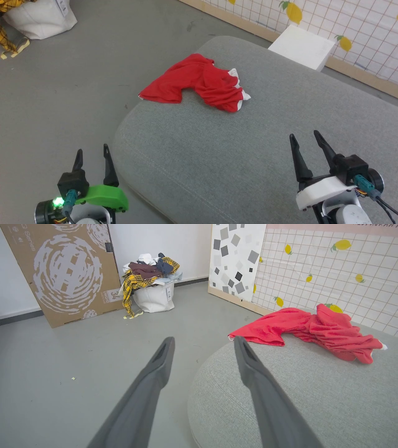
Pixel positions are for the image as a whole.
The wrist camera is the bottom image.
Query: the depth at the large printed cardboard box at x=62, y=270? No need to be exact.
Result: 99 cm.
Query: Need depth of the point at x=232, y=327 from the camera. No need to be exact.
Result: The point at x=232, y=327 sits about 114 cm away.
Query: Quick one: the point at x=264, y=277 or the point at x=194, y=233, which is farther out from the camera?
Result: It would be the point at x=194, y=233.
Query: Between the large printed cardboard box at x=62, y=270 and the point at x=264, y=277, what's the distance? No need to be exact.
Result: Around 141 cm.
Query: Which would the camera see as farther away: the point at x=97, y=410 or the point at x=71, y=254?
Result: The point at x=71, y=254 is further.
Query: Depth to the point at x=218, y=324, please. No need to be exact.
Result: Somewhere near 119 cm.
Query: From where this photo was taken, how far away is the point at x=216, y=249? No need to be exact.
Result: It's roughly 140 cm from the lens.
